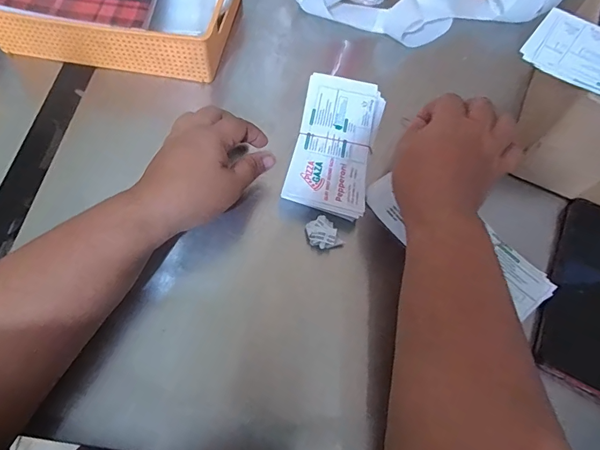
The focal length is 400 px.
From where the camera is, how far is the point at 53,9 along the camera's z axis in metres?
0.366

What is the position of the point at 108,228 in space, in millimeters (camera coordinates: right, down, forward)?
(-135, 2, 272)

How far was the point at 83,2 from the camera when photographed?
37.2 cm

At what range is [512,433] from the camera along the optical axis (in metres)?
0.242

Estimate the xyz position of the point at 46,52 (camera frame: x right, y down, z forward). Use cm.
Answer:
(-27.2, -18.5, 40.1)

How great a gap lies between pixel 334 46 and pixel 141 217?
0.317m

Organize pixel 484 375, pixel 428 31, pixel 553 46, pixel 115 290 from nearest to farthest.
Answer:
1. pixel 484 375
2. pixel 115 290
3. pixel 553 46
4. pixel 428 31

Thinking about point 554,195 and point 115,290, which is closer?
point 115,290

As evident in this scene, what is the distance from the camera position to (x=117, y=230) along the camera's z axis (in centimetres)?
27.4

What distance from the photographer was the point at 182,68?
0.403m

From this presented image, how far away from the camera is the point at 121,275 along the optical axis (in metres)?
0.280

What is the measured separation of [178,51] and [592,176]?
39.7cm

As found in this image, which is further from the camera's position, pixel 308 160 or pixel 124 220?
pixel 308 160

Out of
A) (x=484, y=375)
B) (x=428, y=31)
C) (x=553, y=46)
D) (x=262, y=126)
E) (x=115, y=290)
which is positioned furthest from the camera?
(x=428, y=31)

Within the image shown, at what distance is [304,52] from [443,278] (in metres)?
0.312

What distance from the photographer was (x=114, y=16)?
1.225 ft

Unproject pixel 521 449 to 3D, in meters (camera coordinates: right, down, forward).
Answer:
(0.122, 0.124, 0.238)

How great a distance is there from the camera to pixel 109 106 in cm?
40.1

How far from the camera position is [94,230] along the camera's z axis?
0.882 ft

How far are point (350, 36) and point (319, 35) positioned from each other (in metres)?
0.038

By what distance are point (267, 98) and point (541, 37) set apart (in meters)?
0.247

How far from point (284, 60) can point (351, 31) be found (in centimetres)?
9.8

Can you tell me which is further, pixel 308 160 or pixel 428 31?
pixel 428 31
